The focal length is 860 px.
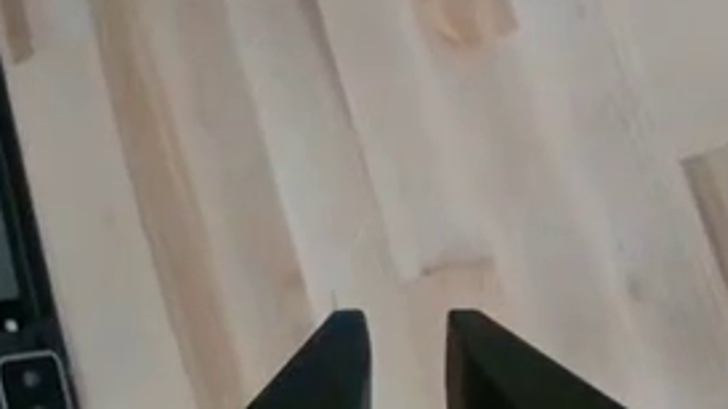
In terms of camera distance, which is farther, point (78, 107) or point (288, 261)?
point (78, 107)

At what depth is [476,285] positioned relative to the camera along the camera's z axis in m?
0.39

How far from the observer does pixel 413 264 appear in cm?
40.0

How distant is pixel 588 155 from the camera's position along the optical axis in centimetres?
38.0

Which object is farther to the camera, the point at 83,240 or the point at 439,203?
the point at 83,240

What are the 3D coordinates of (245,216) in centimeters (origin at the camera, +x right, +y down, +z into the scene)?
(-5.9, 0.6, 42.8)

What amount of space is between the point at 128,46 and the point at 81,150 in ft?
0.20

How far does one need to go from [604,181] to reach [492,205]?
4.9cm

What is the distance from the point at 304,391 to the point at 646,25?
33.6cm

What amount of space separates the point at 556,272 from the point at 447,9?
131mm

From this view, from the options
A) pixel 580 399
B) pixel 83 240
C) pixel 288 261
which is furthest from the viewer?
pixel 83 240

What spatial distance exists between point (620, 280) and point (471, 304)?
0.07 m

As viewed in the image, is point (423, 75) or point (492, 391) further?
point (423, 75)

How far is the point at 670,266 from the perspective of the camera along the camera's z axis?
14.40 inches

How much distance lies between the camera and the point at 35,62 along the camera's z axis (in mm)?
477

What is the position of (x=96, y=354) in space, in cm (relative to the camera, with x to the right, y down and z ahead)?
(-13.9, 7.8, 44.8)

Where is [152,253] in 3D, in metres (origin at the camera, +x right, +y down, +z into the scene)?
(-0.109, 0.025, 0.443)

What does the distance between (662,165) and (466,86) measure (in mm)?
93

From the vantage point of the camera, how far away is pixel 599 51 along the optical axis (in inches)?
15.04

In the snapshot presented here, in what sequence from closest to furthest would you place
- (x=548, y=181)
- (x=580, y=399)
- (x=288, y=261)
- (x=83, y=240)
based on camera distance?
(x=580, y=399) < (x=548, y=181) < (x=288, y=261) < (x=83, y=240)

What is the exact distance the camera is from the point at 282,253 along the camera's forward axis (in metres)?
0.42

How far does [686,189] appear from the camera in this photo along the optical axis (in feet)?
1.20

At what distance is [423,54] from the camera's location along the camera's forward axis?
40.7cm
